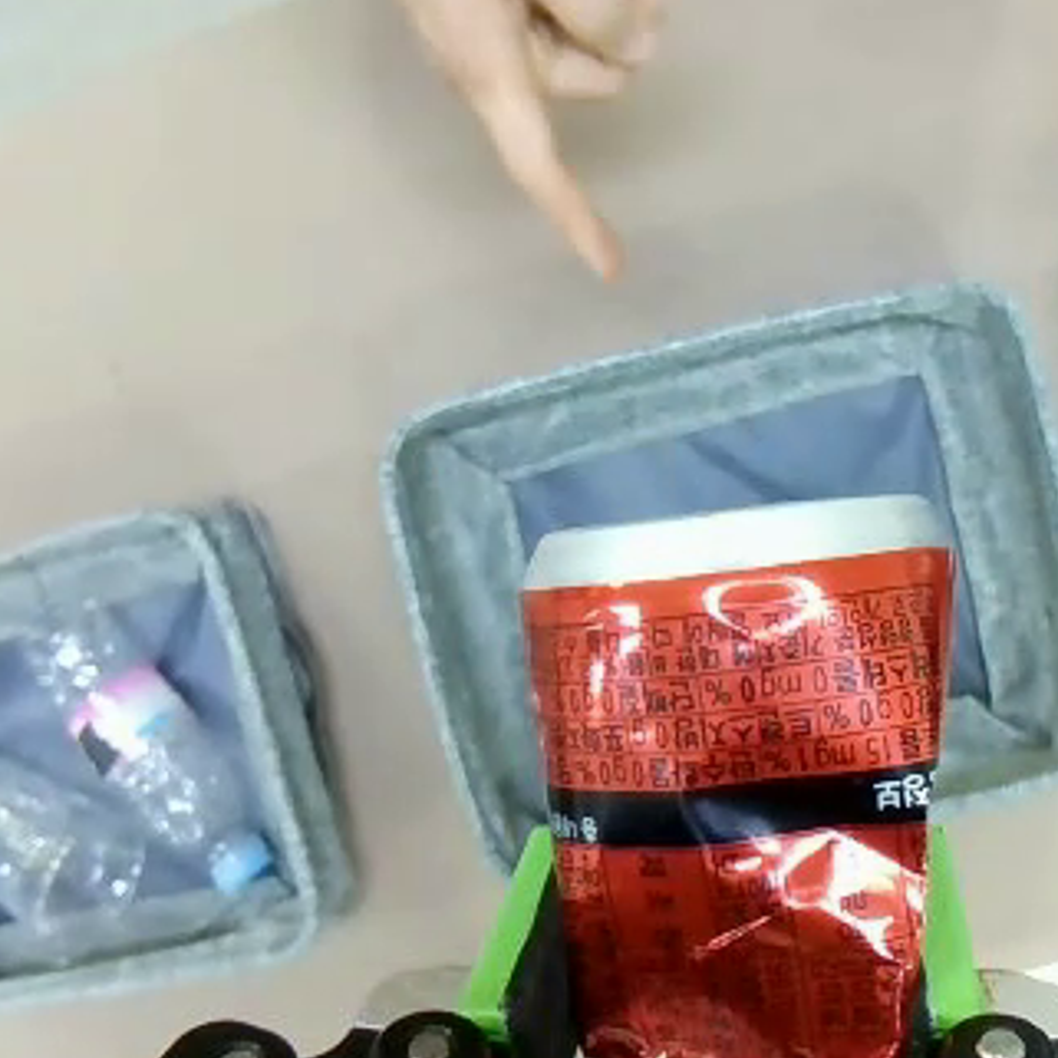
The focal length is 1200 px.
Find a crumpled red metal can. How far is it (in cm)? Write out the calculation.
Location: (746, 884)
Edge pixels: (569, 933), (926, 896)
Apparent size = sqrt((926 - 569)**2 + (933 - 896)**2) = 359 px
Actual size ~ 3.8 cm
Distance = focal length * actual size / apparent size = 1200 * 3.8 / 359 = 12.7 cm
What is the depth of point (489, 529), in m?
0.572
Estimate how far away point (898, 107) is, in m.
0.556
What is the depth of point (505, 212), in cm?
57.1
